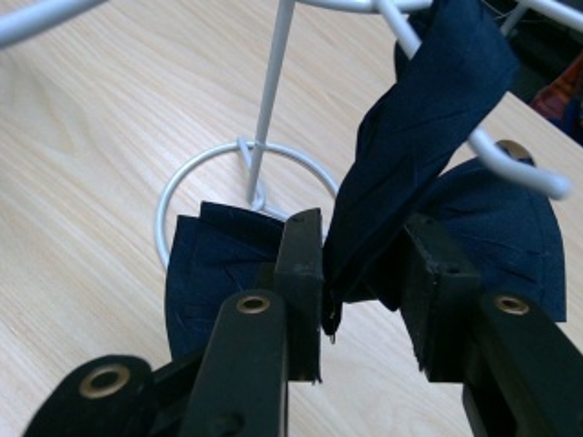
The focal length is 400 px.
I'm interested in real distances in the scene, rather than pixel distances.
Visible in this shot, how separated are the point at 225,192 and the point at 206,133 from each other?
0.172 ft

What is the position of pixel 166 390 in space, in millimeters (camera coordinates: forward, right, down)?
(66, -20, 28)

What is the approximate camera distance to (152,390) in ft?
0.205

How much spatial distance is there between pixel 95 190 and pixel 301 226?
0.219 meters

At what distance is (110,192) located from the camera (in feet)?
0.898

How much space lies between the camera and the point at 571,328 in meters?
0.292

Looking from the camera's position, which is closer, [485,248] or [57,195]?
[485,248]

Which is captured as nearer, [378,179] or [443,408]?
[378,179]

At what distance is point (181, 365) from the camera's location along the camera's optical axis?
0.229ft

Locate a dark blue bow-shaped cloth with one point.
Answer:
(430, 110)

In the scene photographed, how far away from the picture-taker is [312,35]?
379 mm

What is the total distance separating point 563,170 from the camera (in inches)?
14.43

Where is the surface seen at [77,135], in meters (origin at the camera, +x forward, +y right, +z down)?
(0.288, -0.148, -0.058)

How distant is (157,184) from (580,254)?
35.2 cm

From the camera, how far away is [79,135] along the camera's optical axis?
0.288m

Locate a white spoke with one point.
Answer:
(523, 173)

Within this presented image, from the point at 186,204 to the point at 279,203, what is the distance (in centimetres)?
6.5

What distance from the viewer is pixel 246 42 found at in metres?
0.358

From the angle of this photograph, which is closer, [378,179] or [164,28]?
[378,179]
